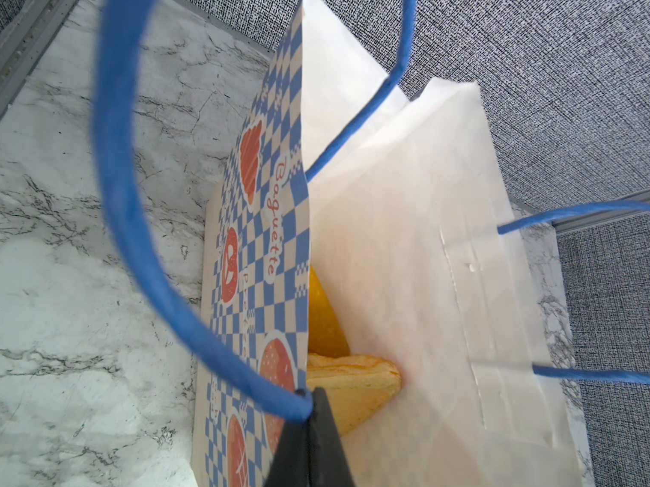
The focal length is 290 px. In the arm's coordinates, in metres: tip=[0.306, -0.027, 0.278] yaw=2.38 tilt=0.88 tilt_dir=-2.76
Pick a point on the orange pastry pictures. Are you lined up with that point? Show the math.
Orange pastry pictures: at (251, 161)
Where the gripper would land, going straight down: (299, 406)
Offset right in the image ≈ -0.010 m
Offset up in the image ≈ 0.103 m
Image right, in the arm's axes = (cos(yaw), sin(yaw)) = (cos(2.38), sin(2.38)) = (-0.724, 0.690)
Image up, in the arm's axes = (-sin(yaw), cos(yaw)) = (-0.690, -0.724)
Move = offset right · image right + offset up · image up = -0.010 · (-0.724, 0.690) + 0.103 · (-0.690, -0.724) = (-0.064, -0.081) m
New position = tip + move = (0.306, -0.027) + (-0.064, -0.081) = (0.242, -0.108) m
Distance to move = √((-0.064)² + (-0.081)²) = 0.103 m
Lined up (within 0.02 m)? 0.103 ≥ 0.02, so no
